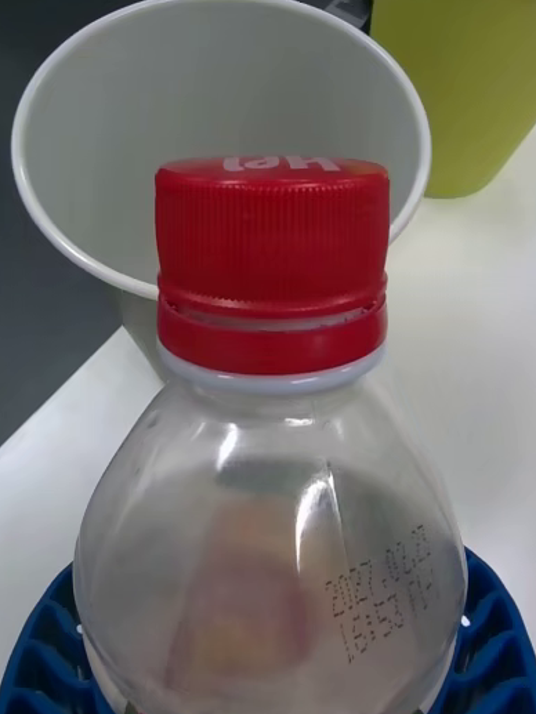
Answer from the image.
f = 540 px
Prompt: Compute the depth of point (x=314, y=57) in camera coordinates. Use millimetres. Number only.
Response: 329

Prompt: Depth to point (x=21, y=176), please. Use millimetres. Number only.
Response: 251

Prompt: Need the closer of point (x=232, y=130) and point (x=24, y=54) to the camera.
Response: point (x=232, y=130)

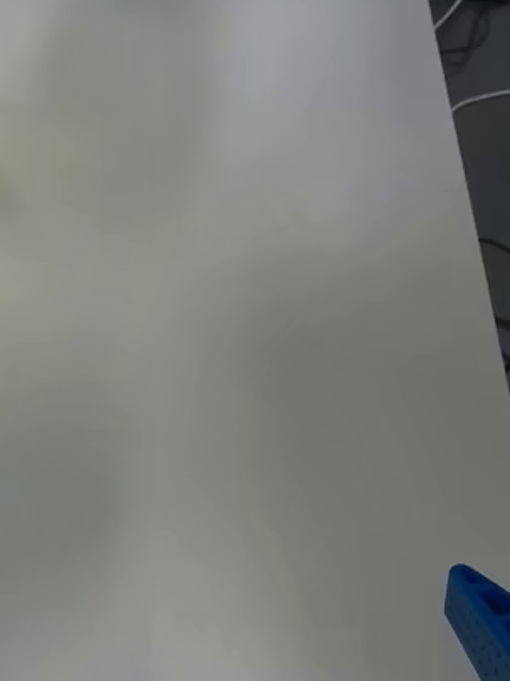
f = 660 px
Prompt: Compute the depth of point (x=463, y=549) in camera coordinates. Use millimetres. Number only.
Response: 406

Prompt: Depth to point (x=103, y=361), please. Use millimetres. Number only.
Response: 458

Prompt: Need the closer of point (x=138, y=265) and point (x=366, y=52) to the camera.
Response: point (x=138, y=265)

